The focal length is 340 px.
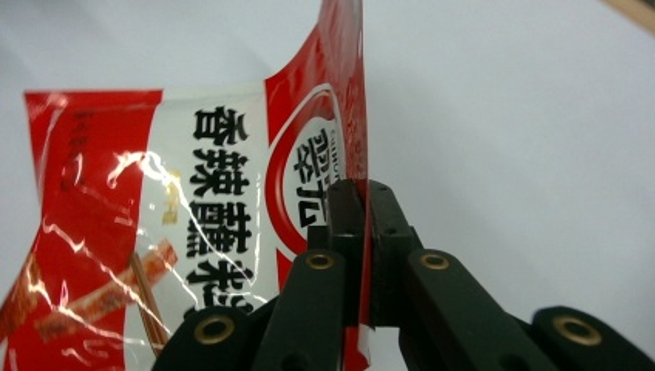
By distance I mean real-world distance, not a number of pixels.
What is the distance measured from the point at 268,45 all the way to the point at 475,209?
0.551 feet

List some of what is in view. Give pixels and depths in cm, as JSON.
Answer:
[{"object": "bag", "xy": [232, 232], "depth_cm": 16.0}]

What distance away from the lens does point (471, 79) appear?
0.235m

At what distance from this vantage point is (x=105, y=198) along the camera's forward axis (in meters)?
0.156

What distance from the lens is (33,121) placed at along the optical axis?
17.8cm

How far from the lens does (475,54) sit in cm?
24.7

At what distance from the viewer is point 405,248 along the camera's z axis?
0.252 ft

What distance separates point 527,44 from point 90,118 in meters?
0.304

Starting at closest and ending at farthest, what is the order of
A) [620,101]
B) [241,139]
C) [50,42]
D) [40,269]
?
[40,269], [241,139], [50,42], [620,101]

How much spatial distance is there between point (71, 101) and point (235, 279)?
137 millimetres

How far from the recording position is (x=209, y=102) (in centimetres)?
19.8

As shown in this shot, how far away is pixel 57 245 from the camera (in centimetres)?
14.6

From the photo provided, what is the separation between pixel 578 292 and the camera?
17.4 centimetres

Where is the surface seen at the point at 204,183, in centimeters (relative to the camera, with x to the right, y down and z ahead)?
(-6.1, -0.1, 16.6)

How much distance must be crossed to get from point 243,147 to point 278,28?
0.104 meters

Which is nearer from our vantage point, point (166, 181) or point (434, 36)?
point (166, 181)

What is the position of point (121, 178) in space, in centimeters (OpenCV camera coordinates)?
(-9.9, -0.3, 16.0)

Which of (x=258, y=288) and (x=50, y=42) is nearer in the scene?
(x=258, y=288)
